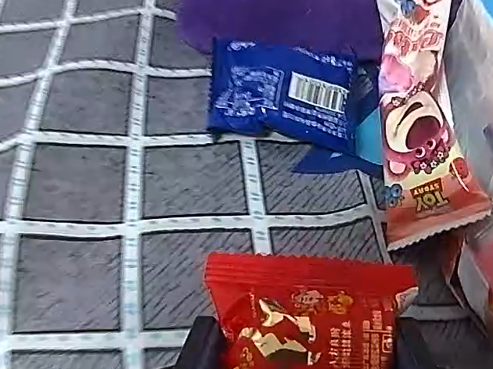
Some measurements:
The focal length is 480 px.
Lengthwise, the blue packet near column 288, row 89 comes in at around 6cm.
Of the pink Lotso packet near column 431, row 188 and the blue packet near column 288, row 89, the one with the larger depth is the blue packet.
